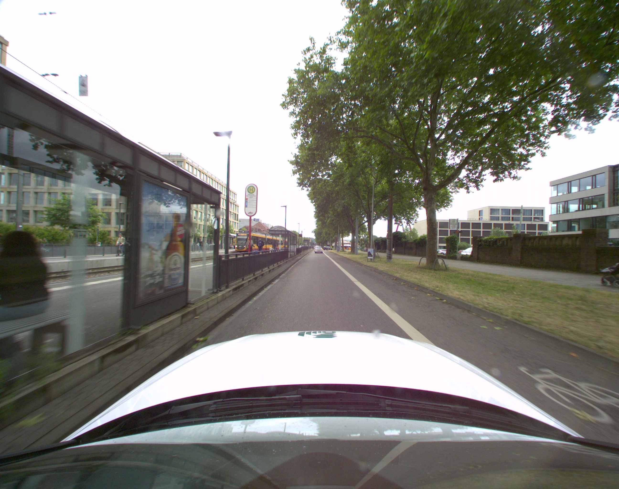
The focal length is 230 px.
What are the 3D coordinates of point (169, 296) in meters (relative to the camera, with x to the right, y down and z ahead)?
(-2.50, 0.92, 4.02)

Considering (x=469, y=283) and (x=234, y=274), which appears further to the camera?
(x=469, y=283)

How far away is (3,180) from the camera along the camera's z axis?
185 centimetres

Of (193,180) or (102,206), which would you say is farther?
(102,206)

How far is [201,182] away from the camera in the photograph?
216 inches

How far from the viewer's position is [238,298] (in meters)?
6.33

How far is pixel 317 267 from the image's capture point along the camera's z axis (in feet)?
56.0

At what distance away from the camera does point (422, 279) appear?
380 inches

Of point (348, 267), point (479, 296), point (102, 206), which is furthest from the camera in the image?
point (102, 206)

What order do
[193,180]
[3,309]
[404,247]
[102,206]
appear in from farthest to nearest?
[102,206]
[404,247]
[193,180]
[3,309]

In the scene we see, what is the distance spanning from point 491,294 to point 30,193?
7531 centimetres

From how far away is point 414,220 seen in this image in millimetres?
40603

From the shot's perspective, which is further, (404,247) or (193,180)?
(404,247)

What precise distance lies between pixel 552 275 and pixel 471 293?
30.9ft

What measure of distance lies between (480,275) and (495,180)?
10.2 m

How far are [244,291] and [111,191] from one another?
410 centimetres

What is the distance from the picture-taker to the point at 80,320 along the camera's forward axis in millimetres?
2504

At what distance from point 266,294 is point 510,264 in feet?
67.6

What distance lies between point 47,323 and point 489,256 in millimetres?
26417

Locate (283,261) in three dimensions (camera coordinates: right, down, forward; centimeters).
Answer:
(-234, 139, 1794)

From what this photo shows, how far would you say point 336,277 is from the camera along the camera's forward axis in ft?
38.0

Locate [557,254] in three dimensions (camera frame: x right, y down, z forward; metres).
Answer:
(15.94, 0.71, 15.16)

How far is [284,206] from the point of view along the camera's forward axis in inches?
792
